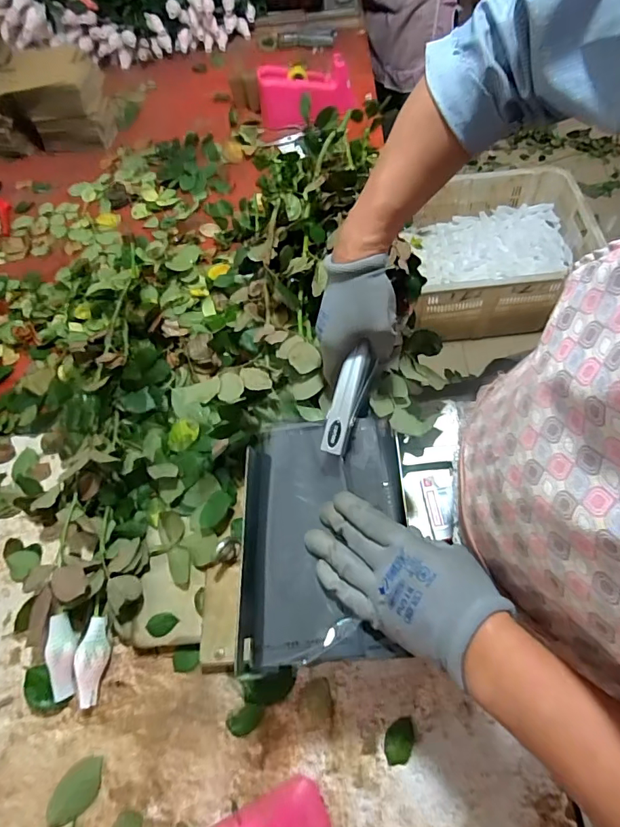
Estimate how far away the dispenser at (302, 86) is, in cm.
102.5
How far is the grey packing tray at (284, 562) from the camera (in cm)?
44.3
